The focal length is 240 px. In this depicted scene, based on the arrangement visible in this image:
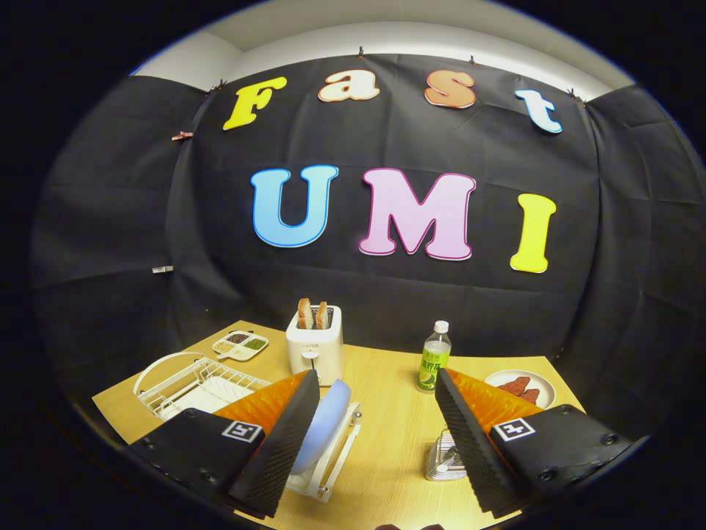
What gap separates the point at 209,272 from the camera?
2.756 feet

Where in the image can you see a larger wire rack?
(195, 383)

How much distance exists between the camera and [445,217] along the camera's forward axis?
654 mm

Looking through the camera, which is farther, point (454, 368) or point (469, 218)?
point (469, 218)

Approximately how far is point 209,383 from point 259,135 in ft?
2.972

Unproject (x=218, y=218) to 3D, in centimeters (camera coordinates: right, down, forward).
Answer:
(-51.3, -20.4, 79.2)

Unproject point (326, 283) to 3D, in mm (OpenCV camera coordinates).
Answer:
(-82, 64, 748)

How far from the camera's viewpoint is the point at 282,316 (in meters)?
0.803

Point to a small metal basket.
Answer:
[446,456]

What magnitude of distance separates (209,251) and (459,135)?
1001 millimetres

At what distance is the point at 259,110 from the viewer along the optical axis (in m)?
0.697

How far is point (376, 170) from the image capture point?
65.9cm

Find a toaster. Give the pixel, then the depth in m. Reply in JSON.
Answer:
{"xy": [314, 342], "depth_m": 0.467}

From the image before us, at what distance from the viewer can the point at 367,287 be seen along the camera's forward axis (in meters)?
0.728

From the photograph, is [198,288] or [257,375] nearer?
[257,375]

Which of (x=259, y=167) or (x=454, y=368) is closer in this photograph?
(x=454, y=368)

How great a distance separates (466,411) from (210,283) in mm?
981

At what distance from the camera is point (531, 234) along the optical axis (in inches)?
24.50

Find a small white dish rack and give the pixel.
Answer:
[332,464]

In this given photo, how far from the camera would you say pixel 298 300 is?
778 mm

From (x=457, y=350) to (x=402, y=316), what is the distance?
24.1 cm

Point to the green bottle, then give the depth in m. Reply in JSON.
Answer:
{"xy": [434, 357], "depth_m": 0.435}

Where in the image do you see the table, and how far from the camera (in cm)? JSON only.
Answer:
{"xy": [390, 434], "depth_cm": 33.7}
